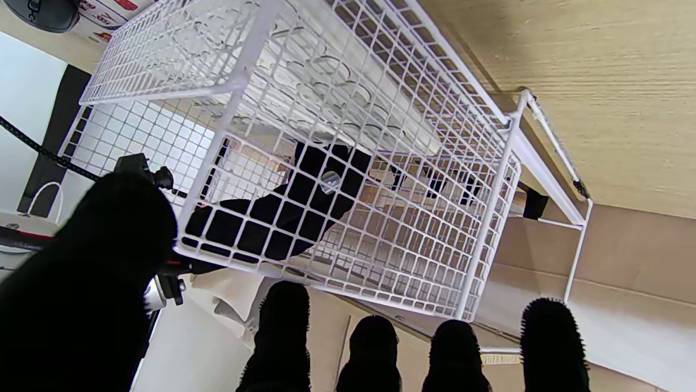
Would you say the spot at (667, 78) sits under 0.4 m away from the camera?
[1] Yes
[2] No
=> 1
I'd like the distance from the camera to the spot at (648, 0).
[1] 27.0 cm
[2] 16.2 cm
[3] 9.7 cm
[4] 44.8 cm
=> 2
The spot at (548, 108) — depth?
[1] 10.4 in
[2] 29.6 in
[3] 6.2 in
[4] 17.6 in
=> 1
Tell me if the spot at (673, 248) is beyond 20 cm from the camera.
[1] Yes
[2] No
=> 1
